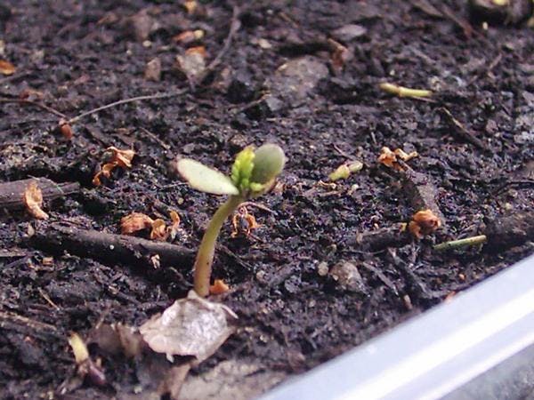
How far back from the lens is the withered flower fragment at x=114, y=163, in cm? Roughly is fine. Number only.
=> 29
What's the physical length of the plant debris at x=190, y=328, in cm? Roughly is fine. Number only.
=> 2
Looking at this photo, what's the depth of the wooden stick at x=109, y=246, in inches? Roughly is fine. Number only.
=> 11
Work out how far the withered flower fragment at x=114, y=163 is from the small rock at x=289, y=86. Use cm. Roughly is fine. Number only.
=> 6
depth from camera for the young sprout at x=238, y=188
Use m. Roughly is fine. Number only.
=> 0.24
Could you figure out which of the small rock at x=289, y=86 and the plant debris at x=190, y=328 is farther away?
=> small rock
